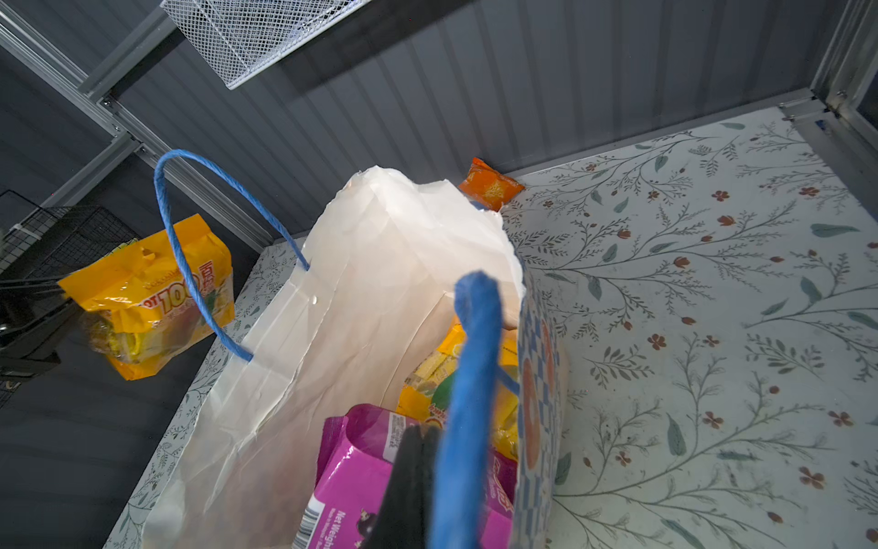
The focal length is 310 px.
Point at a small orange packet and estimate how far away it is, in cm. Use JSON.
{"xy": [489, 187], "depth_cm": 56.2}
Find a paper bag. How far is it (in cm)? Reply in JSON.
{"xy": [355, 319], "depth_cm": 29.9}
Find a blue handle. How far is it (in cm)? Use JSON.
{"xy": [242, 351], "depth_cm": 22.8}
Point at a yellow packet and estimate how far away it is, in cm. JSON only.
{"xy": [144, 323], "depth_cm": 30.5}
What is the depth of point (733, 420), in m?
0.283
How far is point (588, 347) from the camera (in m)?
0.372
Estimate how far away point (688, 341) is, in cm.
33.1
